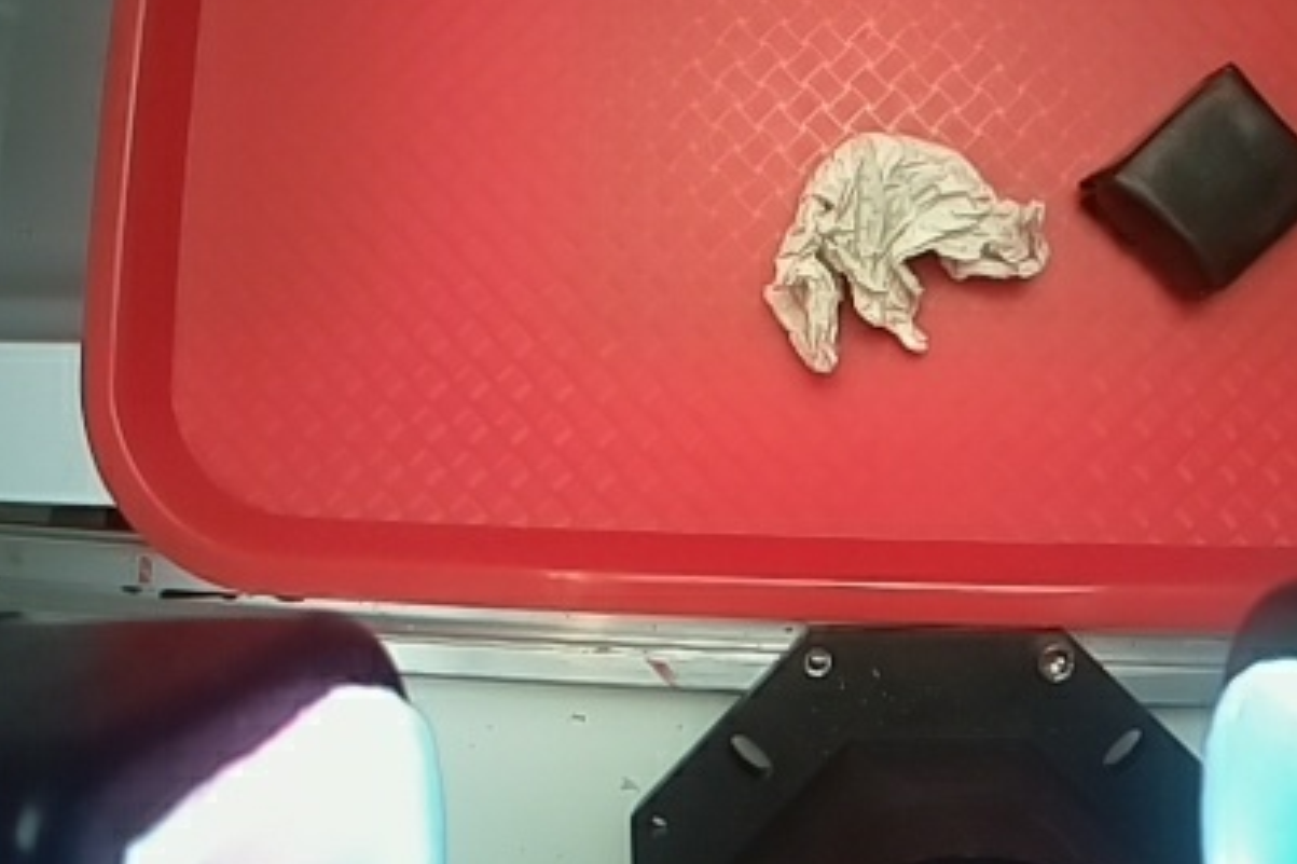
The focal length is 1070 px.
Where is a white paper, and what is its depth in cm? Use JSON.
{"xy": [887, 241], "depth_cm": 31.2}
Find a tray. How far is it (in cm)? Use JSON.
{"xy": [454, 516], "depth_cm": 31.7}
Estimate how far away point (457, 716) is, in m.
0.32
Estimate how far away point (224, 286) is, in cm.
32.5
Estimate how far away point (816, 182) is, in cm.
31.6
